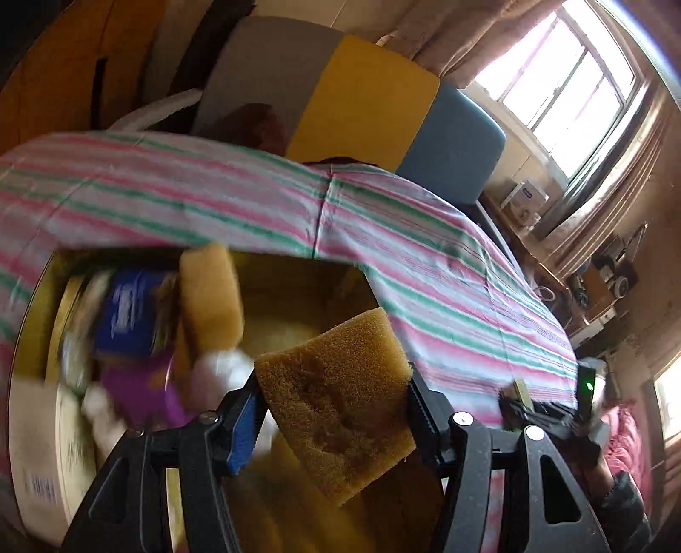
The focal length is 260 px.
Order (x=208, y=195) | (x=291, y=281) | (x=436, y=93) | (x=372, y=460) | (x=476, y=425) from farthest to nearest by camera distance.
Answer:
(x=436, y=93), (x=208, y=195), (x=291, y=281), (x=372, y=460), (x=476, y=425)

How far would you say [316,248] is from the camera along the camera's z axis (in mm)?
302

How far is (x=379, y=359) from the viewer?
0.104 m

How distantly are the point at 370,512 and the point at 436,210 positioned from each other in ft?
1.488

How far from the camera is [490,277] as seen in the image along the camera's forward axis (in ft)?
1.553

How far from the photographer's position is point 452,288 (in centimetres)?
38.8

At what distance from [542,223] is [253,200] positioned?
1755 millimetres

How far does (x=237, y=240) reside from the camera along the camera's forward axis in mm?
258

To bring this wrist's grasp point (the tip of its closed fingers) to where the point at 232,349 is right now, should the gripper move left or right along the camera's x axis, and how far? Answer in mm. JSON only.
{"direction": "left", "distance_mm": 65}

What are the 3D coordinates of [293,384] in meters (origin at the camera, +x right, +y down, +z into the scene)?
(-0.017, 0.035, 0.100)

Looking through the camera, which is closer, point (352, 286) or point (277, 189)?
point (352, 286)

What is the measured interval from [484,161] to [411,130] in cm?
33.0

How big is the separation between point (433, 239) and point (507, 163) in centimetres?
113.1

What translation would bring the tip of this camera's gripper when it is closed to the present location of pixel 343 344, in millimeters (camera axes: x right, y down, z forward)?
(4, -15, -24)

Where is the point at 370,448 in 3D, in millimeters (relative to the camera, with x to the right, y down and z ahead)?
(14, 62, 93)

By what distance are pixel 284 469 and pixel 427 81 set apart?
1.031 meters

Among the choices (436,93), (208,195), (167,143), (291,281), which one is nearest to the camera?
(291,281)

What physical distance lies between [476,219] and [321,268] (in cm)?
92.1

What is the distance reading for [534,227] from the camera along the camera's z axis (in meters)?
1.286

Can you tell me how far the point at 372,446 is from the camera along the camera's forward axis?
93mm

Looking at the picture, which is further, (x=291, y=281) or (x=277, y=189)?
(x=277, y=189)

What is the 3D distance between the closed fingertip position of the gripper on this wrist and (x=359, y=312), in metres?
0.096

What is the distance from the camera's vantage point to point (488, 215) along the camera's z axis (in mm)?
1043

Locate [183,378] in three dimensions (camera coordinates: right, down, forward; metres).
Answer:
(-0.092, 0.050, 0.134)

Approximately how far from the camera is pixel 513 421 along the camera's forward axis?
25.6 cm

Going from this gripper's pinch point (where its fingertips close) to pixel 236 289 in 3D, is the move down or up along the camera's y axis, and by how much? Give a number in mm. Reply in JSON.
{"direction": "up", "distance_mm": 39}

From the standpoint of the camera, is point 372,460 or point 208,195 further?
point 208,195
